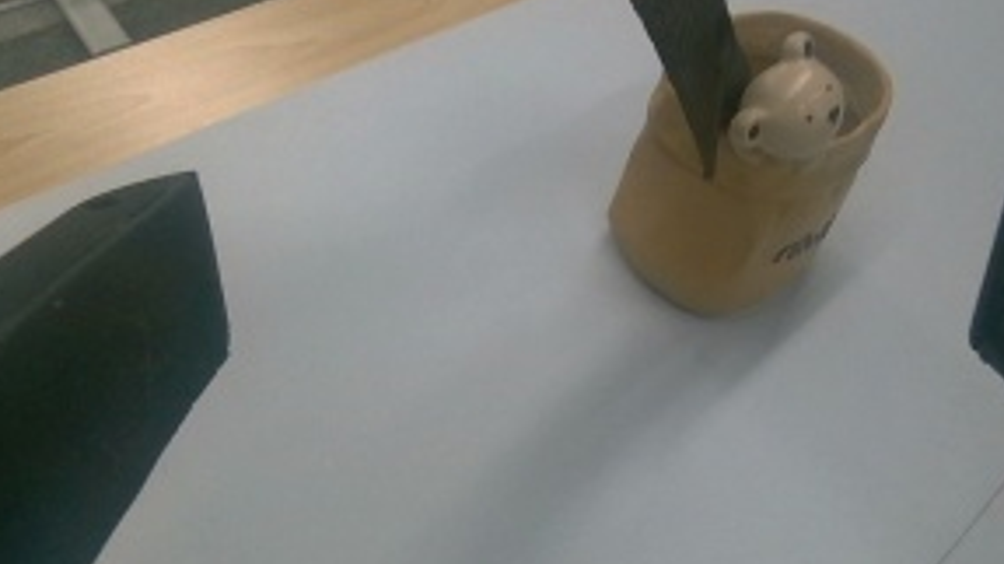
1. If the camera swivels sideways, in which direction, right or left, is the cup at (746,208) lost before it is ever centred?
Left
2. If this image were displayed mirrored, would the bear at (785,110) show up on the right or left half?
Left
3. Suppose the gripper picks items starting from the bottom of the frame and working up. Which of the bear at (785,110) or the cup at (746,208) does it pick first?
The cup
